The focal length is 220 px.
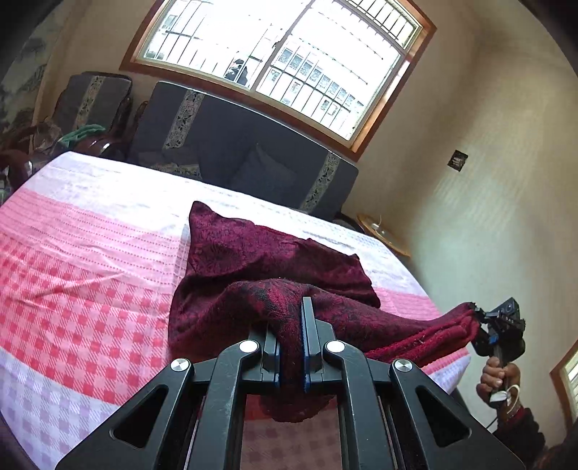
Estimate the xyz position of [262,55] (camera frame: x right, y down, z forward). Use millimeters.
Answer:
(-199, -1387, 1191)

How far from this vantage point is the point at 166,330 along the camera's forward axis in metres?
0.225

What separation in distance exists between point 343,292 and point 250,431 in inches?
12.69

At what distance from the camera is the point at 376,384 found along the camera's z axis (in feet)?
0.215

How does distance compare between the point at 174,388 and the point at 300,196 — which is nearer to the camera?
the point at 174,388

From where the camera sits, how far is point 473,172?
1.302m

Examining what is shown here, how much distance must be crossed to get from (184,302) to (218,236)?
137mm

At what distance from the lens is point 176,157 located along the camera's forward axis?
1101mm

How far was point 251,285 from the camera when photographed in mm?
115

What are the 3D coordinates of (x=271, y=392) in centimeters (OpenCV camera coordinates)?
(-0.7, 5.5, 6.9)

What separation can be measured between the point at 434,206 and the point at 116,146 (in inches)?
89.74

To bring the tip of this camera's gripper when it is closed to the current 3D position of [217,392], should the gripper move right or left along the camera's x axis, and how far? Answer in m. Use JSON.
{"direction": "left", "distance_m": 0.022}

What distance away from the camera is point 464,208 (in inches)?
53.68

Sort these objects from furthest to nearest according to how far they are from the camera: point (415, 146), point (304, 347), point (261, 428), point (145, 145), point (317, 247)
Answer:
point (415, 146), point (145, 145), point (317, 247), point (261, 428), point (304, 347)

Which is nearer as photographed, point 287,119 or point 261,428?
point 261,428

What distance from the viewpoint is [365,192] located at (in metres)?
1.891

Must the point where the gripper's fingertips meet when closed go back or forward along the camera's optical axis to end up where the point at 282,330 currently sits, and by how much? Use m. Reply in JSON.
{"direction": "back", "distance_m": 0.038}

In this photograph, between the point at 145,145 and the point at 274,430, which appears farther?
the point at 145,145

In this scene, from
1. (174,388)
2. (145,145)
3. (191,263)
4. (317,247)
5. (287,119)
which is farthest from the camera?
(287,119)

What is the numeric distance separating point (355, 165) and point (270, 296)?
1839mm

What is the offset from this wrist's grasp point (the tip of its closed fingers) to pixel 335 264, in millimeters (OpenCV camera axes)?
(107, 10, 375)

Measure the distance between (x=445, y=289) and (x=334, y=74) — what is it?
1913 mm

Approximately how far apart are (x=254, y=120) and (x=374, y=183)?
3.938ft

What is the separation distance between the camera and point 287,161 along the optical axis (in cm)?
136.0

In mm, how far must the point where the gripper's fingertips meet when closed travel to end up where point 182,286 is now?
205

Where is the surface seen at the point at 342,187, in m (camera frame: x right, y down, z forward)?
(0.396, -0.423, 1.587)

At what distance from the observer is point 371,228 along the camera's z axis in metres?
1.519
